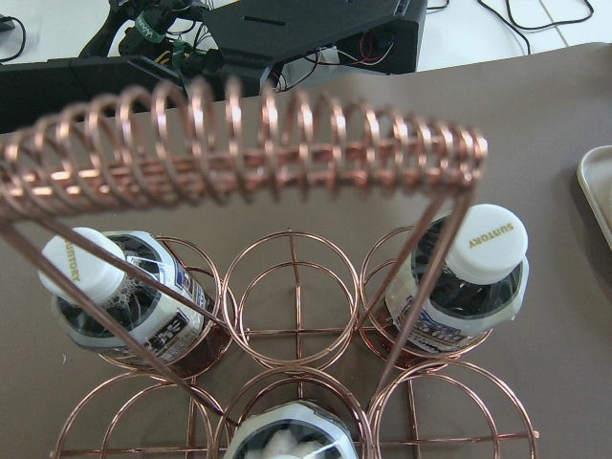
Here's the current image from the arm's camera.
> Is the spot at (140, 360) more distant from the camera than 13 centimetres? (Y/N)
Y.
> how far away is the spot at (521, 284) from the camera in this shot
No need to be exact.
The distance from the camera to the spot at (521, 284) is 21 centimetres.
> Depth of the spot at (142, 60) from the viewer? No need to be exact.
Along the camera's viewing axis, the spot at (142, 60) is 48 centimetres out.
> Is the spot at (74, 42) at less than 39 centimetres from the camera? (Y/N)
N.
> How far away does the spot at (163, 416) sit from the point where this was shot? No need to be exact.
The distance between the camera and the spot at (163, 416) comes out to 36 centimetres.
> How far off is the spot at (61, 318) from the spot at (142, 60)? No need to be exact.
The distance of the spot at (142, 60) from the spot at (61, 318) is about 36 centimetres.
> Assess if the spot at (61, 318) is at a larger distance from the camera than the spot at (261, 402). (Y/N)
N.
